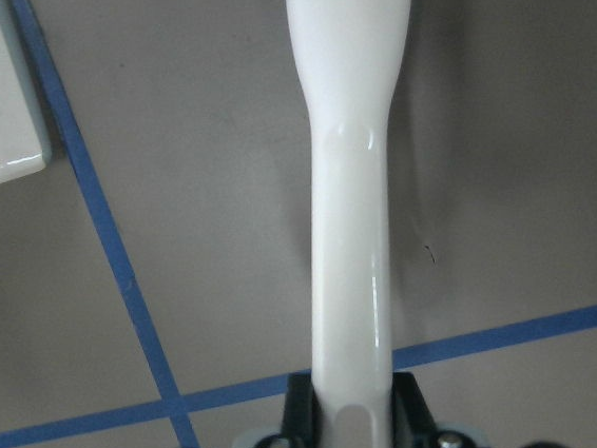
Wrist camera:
The point at (476,225) is how far from the camera? (Unit: cm) Reply in plain English.
Answer:
The depth at the point at (476,225) is 20.3 centimeters.
Depth estimate for the point at (398,267), please. (Unit: cm) Reply in plain English.
Answer:
The point at (398,267) has a depth from the camera of 21.2 centimeters.
From where this photo was taken, how far away is the point at (59,344)? (Unit: cm) Reply in plain English.
Answer:
From the viewpoint of this photo, the point at (59,344) is 24.6 centimeters away.
10 centimeters: is the point at (248,309) farther than that from the camera? Answer yes or no.
Answer:
Yes
dist the point at (248,309) to the point at (476,225)? (Unit: cm) Reply in plain English.
Answer:
The point at (248,309) and the point at (476,225) sit about 10.8 centimeters from each other.
Compared with the point at (307,134), is the point at (164,412) farther from the camera? Answer yes or no.
Answer:
Yes
Please give distance of the point at (59,344) from the point at (307,134). (Unit: cm) Reply in plain English.
Answer:
The distance of the point at (59,344) from the point at (307,134) is about 16.1 centimeters.
